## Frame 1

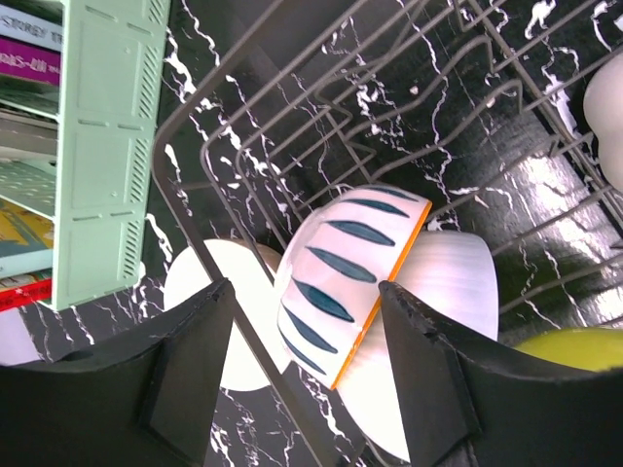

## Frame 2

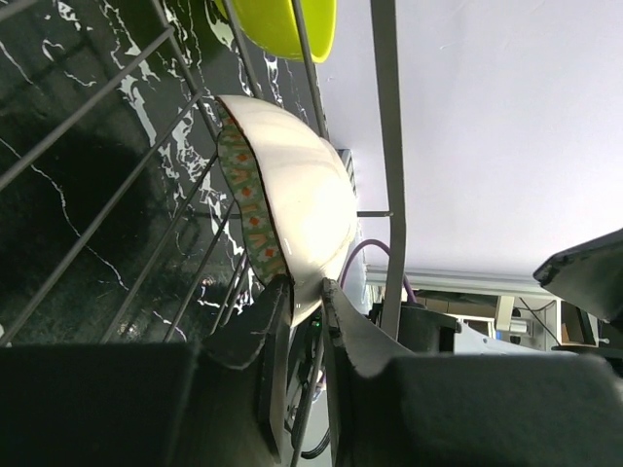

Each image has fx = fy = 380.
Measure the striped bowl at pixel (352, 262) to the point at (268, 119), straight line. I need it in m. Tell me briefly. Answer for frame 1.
About 0.195 meters.
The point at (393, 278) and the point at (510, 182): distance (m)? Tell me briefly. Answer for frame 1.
0.148 meters
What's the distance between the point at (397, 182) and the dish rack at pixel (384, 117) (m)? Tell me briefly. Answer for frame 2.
About 0.042 meters.
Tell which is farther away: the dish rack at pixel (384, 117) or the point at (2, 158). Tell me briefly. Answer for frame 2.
It's the dish rack at pixel (384, 117).
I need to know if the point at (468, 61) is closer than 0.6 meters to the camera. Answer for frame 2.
yes
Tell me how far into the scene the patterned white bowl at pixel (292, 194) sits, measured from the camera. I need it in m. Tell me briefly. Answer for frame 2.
About 0.129 meters from the camera.
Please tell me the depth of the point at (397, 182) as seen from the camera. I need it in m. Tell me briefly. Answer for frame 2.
0.214 meters from the camera.
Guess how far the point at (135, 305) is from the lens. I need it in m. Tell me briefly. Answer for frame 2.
It's 0.181 meters away.
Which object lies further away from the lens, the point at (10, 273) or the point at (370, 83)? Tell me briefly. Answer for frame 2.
The point at (370, 83) lies farther out.
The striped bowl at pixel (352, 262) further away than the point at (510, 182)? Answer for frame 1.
no
